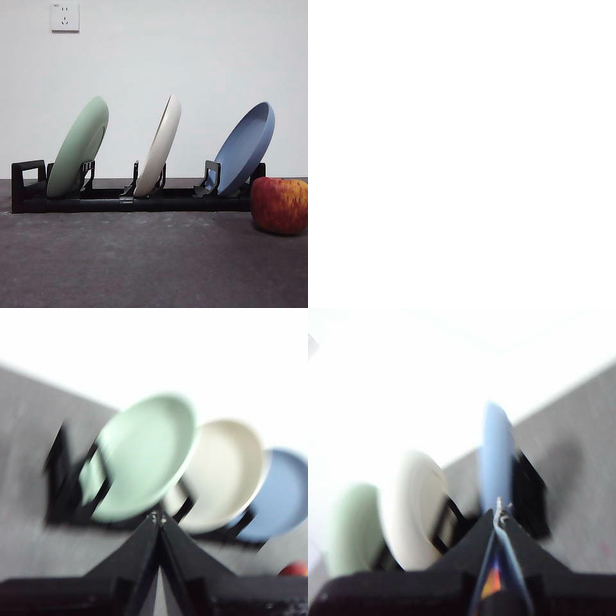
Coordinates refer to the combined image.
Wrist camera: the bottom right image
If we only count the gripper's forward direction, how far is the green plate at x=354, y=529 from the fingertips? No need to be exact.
29 cm
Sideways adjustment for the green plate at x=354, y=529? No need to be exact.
left by 23 cm
